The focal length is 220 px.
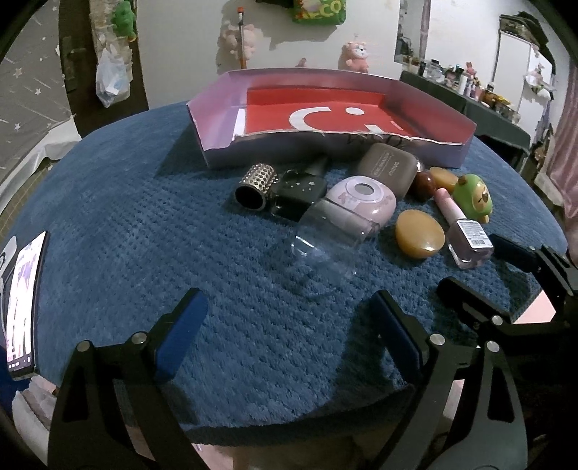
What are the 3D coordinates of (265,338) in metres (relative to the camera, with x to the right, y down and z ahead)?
(-0.011, 0.054, 0.103)

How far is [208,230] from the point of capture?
150 millimetres

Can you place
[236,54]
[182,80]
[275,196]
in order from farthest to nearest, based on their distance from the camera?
[182,80] > [236,54] > [275,196]

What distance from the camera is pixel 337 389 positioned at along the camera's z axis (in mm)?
85

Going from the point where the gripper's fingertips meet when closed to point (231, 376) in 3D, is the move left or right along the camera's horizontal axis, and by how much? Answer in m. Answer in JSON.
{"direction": "left", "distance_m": 0.027}

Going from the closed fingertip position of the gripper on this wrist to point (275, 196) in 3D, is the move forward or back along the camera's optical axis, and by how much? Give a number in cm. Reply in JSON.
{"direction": "forward", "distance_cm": 1.9}

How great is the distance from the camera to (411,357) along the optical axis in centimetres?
6.4

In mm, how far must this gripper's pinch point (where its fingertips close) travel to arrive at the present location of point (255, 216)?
58

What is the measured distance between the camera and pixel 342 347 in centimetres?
10.0

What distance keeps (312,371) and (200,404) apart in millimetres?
58

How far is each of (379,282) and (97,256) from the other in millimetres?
208

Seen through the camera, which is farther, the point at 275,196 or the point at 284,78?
the point at 284,78

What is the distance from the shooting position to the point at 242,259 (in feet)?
0.442

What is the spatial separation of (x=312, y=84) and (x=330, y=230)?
33.3 centimetres

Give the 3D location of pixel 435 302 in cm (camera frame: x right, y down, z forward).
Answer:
(9.3, 4.5, 11.3)

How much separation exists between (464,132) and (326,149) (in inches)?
8.02

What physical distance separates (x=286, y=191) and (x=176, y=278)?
92mm

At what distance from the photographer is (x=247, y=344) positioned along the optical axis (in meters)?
0.101

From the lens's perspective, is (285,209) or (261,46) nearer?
(285,209)

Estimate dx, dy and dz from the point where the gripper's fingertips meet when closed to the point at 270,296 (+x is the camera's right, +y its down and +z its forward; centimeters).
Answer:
(-0.9, 0.1, -1.1)

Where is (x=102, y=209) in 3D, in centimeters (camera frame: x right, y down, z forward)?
(-18.5, -2.2, 16.6)

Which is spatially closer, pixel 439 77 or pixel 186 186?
pixel 186 186

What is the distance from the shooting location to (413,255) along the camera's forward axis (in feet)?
0.419

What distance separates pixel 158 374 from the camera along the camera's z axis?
5.6 centimetres

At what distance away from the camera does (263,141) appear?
17.3 cm

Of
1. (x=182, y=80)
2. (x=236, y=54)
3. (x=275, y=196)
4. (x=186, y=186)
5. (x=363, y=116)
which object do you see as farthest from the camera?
(x=182, y=80)

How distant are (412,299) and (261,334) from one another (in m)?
0.090
